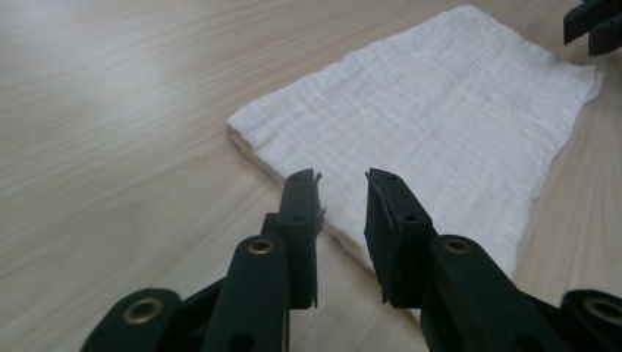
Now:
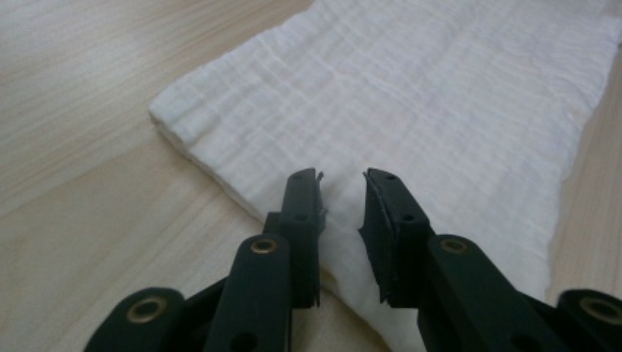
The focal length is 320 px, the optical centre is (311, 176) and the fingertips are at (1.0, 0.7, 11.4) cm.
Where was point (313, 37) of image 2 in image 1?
[345, 80]
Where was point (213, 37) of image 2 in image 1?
[268, 76]
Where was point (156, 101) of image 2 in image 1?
[232, 117]
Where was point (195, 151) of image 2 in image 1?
[259, 154]
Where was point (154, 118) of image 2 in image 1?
[231, 129]
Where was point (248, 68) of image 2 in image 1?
[297, 99]
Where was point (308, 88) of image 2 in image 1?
[340, 117]
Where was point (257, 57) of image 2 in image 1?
[304, 92]
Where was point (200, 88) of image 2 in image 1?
[263, 111]
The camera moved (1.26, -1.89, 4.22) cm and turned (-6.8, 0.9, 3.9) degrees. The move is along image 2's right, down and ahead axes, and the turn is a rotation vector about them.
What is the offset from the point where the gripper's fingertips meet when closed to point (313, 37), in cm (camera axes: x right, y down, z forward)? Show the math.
Match in image 1: (345, 80)
Lens distortion: small
Corrected for the turn = (345, 80) rotated by (6.8, -0.9, -3.9) degrees = (333, 35)
Parallax in x = 333 - 313 = 20 px
Pixels from centre = 333 - 311 = 22 px
Depth = (focal length · move right - pixels from centre · move ahead) / parallax = (320 · 1.26 - 22 · 4.22) / 20 = (403.2 - 92.84) / 20 = 310.36 / 20 = 15.5 cm
Right of the camera = (x - centre x) · depth / focal length = (313 - 311) · 15.5 / 320 = 0.1 cm
Down from the camera = (y - centre y) · depth / focal length = (37 - 176) · 15.5 / 320 = -6.7 cm
Offset = (right, down, depth) - fingertips = (0.1, -6.7, 15.5) - (1.0, 0.7, 11.4) = (-0.9, -7.4, 4.1) cm
Between the fingers? no
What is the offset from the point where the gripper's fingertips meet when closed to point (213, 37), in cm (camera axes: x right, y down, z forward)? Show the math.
Match in image 1: (268, 76)
Lens distortion: small
Corrected for the turn = (268, 76) rotated by (6.8, -0.9, -3.9) degrees = (252, 36)
Parallax in x = 252 - 213 = 39 px
Pixels from centre = 252 - 311 = -59 px
Depth = (focal length · move right - pixels from centre · move ahead) / parallax = (320 · 1.26 - (-59) · 4.22) / 39 = (403.2 - (-248.98)) / 39 = 652.18 / 39 = 16.7 cm
Right of the camera = (x - centre x) · depth / focal length = (213 - 311) · 16.7 / 320 = -5.1 cm
Down from the camera = (y - centre y) · depth / focal length = (37 - 176) · 16.7 / 320 = -7.3 cm
Offset = (right, down, depth) - fingertips = (-5.1, -7.3, 16.7) - (1.0, 0.7, 11.4) = (-6.1, -8.0, 5.3) cm
Between the fingers? no
